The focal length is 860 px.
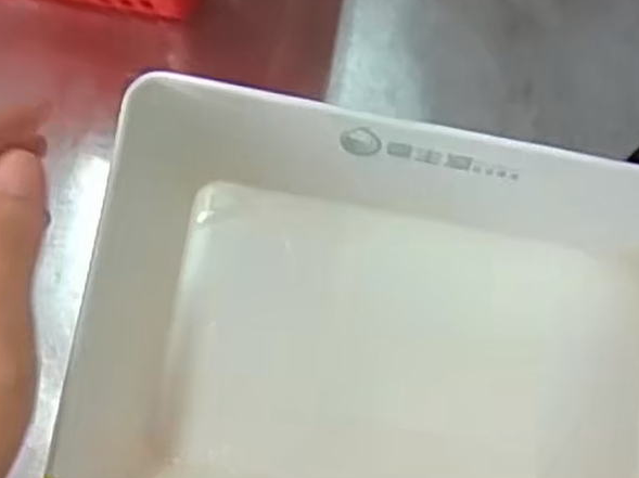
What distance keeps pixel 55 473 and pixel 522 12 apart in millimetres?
429

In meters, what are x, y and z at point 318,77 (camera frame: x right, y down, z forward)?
(0.000, -0.106, 0.588)

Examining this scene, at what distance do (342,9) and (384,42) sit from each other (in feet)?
0.119

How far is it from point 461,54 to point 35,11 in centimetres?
28.7

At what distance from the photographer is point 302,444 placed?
439 millimetres

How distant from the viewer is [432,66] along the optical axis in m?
0.598

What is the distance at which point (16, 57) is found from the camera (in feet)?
1.943

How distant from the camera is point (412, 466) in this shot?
0.437 metres

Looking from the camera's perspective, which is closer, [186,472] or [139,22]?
[186,472]

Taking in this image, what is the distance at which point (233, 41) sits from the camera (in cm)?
60.5

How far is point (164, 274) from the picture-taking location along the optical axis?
0.432m

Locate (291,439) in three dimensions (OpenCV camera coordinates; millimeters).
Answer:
(-15, 105, 439)

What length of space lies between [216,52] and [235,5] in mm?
38

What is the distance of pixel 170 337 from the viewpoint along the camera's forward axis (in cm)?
43.4

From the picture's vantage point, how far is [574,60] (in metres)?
0.588

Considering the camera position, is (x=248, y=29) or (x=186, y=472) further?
(x=248, y=29)

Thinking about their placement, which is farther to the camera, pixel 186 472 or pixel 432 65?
pixel 432 65

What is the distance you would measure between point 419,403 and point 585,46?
0.289 metres

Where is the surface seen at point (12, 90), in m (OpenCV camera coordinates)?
(-0.198, -0.095, 0.585)

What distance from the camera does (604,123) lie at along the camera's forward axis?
0.578 meters

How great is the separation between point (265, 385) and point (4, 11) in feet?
1.081
